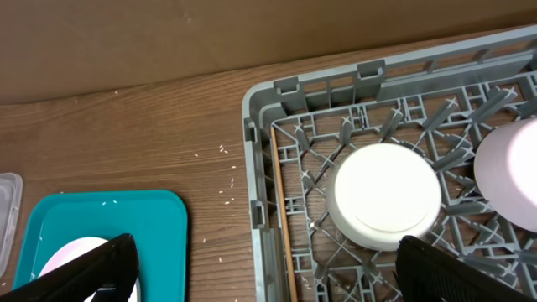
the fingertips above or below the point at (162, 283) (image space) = above
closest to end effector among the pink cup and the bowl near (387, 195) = bowl
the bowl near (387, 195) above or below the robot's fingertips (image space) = above
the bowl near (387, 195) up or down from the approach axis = down
